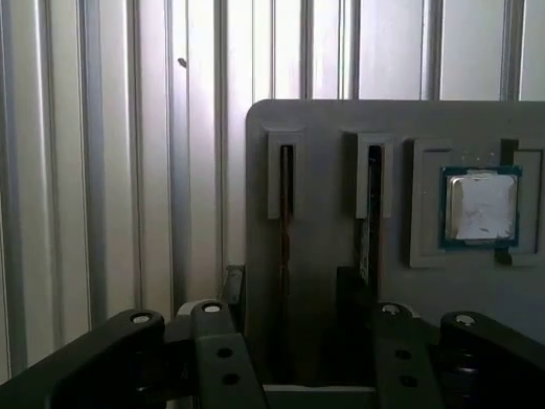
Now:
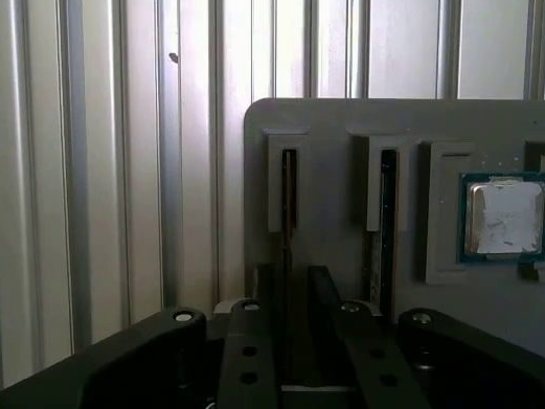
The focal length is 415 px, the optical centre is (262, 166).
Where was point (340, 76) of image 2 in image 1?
[333, 80]
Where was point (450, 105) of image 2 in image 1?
[432, 105]
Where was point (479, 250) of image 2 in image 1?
[458, 236]
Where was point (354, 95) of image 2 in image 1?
[345, 96]
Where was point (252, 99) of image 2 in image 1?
[253, 100]
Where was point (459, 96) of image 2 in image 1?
[441, 97]
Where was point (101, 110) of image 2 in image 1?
[117, 110]
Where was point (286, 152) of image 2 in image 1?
[283, 147]
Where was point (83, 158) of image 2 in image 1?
[100, 154]
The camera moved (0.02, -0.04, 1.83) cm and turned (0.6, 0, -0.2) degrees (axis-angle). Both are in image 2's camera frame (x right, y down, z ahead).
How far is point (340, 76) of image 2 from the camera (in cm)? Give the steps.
In image 1: (333, 80)
Lens distortion: small
With the camera's turn undone = (333, 80) rotated by (-0.6, 0, 0.2) degrees = (333, 85)
Disparity in y = 85 - 76 = 9 px, too small to triangulate
Estimated depth: about 17.4 cm
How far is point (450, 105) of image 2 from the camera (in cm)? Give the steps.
In image 1: (432, 105)
Lens distortion: small
With the camera's turn undone = (432, 105) rotated by (-0.6, 0, 0.2) degrees = (432, 110)
Disparity in x = 432 - 450 = -18 px
Pixels from centre = 432 - 262 = 170 px
Depth = (focal length * move right - pixels from centre * move ahead) / disparity = (415 * 0.02 - 170 * 1.83) / (-18) = (8.3 - 311.1) / (-18) = -302.8 / (-18) = 16.8 cm
